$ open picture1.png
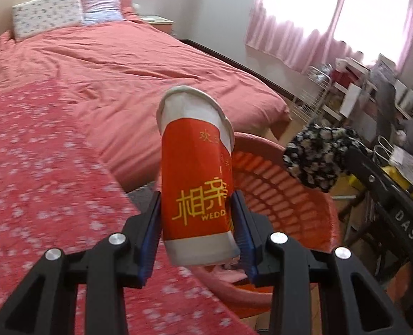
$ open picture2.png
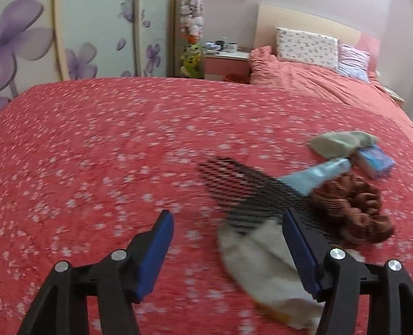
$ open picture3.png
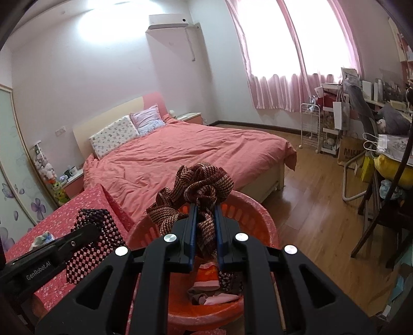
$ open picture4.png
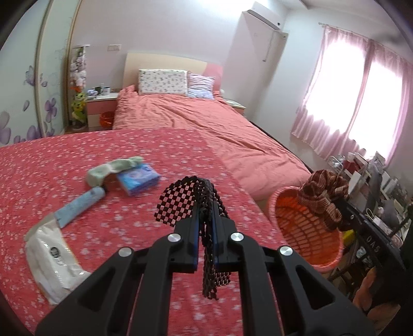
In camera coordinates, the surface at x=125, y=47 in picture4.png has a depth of 1.39 metres.
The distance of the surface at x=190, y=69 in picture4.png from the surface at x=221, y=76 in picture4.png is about 0.56 metres.
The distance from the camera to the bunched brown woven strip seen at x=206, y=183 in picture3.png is 0.12 metres.
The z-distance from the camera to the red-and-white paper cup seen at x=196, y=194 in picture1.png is 0.10 metres.
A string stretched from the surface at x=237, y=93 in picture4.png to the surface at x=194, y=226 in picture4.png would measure 2.96 metres.
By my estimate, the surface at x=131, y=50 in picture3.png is 1.76 metres from the camera.
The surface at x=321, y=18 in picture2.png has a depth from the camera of 1.50 metres.
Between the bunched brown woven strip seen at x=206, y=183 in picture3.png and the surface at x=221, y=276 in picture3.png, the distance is 0.35 metres.
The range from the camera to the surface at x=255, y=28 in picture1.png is 2.08 metres.
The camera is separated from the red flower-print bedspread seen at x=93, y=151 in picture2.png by 0.26 metres.
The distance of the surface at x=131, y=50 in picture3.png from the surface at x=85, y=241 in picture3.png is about 2.74 metres.
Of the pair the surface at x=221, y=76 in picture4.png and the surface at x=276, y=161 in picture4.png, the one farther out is the surface at x=221, y=76 in picture4.png.
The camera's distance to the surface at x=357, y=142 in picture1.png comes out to 0.16 metres.
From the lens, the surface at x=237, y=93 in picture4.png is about 2.62 metres away.
